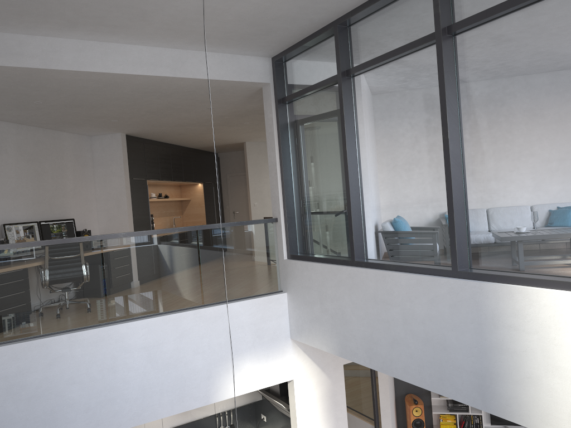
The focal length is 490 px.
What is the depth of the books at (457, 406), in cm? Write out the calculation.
Endpoints: (446, 405), (468, 405)
Physical span: about 37.8 cm
Apparent span = 468 - 446 = 22 px
Depth = focal length * physical span / apparent span = 490 * 37.8 / 22 = 841.9 cm
